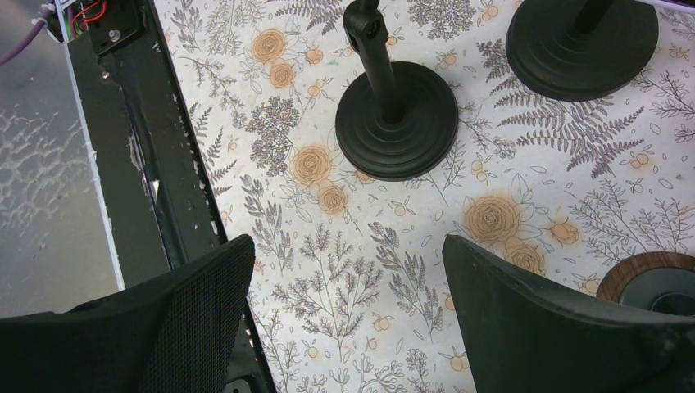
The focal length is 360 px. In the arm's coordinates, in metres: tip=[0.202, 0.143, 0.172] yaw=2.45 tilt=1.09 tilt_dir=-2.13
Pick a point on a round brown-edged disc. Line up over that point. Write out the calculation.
Round brown-edged disc: pixel (647, 261)
Going straight down, the gripper lands at: (398, 258)
Offset right in the picture ≈ 0.187 m
Offset up in the picture ≈ -0.005 m
Picture right, in the arm's axes = (cos(yaw), sin(yaw)) = (cos(2.45), sin(2.45)) = (-0.770, 0.638)
Picture up, in the arm's axes = (-sin(yaw), cos(yaw)) = (-0.638, -0.770)
Move = offset right × picture right + offset up × picture up = 0.187 × (-0.770, 0.638) + (-0.005) × (-0.638, -0.770) = (-0.141, 0.123) m
Goal = tip + move = (0.202, 0.143) + (-0.141, 0.123) = (0.061, 0.266) m
Distance to move = √((-0.141)² + 0.123²) = 0.187 m
Lined up before moving (within 0.02 m)? 0.187 ≥ 0.02, so no
